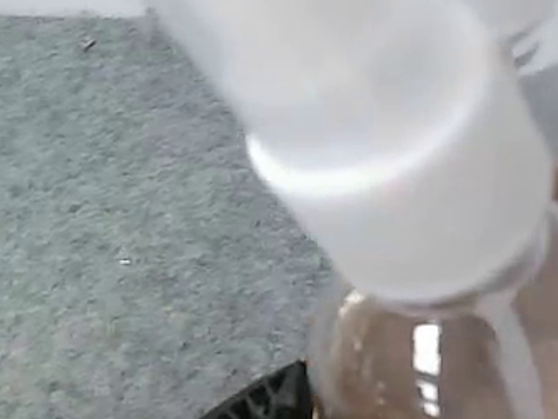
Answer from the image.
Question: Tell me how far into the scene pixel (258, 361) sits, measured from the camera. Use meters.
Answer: Pixel (258, 361) sits about 0.210 meters away.

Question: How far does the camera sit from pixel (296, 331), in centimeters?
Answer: 21.3 centimeters.

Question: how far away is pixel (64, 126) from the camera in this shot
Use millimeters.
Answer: I'd say 346 millimeters.

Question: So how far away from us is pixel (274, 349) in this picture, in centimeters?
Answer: Somewhere near 21.1 centimeters.

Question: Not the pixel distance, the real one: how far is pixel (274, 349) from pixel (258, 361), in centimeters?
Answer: ~0.6 centimeters

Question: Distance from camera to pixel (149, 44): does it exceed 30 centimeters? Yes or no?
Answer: yes

